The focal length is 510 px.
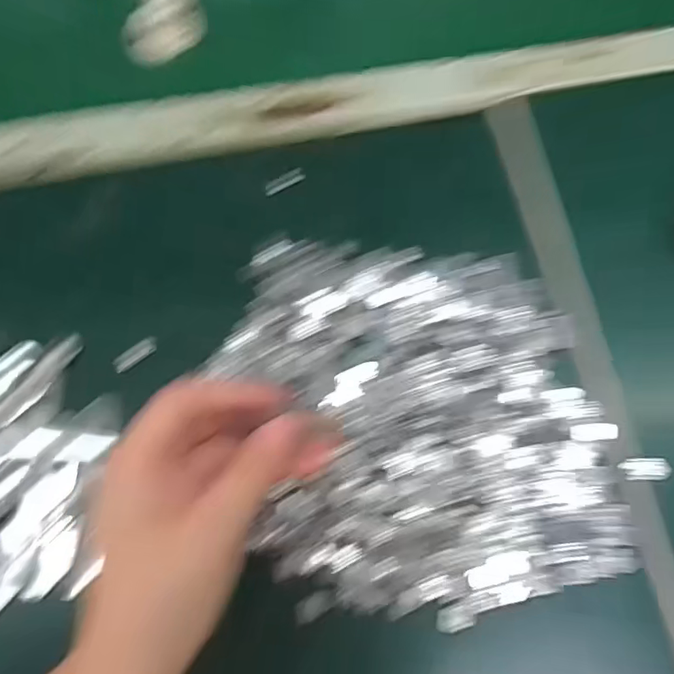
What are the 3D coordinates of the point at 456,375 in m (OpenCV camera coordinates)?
(0.071, 0.023, 0.304)

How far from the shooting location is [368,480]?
0.28m

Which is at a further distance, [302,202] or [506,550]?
[302,202]

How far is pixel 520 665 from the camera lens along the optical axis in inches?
17.67

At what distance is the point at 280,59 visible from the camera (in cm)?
95.7

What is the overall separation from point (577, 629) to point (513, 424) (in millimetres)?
278

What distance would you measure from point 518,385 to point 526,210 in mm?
120

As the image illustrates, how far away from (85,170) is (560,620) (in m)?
0.53

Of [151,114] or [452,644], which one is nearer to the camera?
[151,114]

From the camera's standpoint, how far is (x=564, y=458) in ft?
0.94

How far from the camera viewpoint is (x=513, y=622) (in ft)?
1.52

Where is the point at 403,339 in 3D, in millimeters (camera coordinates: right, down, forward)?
(41, 1, 314)

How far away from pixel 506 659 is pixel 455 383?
0.31 metres

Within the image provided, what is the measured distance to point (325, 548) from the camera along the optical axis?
0.904 ft

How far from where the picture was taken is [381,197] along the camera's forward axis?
0.37 m

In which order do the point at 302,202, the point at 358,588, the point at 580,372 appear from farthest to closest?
1. the point at 302,202
2. the point at 580,372
3. the point at 358,588

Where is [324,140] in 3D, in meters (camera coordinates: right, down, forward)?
(-0.009, -0.140, 0.364)

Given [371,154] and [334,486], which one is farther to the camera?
[371,154]

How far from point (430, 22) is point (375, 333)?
33.66 inches

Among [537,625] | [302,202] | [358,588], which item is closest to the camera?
[358,588]

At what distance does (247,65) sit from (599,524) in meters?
0.95

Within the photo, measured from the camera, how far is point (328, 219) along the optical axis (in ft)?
1.20

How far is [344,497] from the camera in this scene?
11.06 inches
